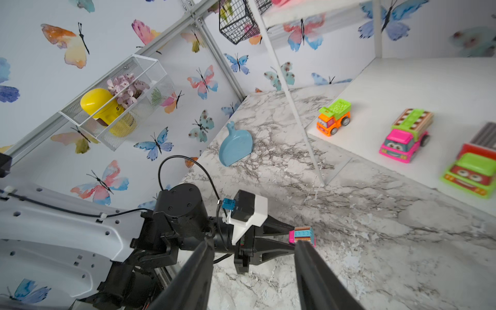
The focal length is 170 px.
Is the truck at pixel x=409, y=136 inside 40 cm of the manipulator's finger tips?
yes
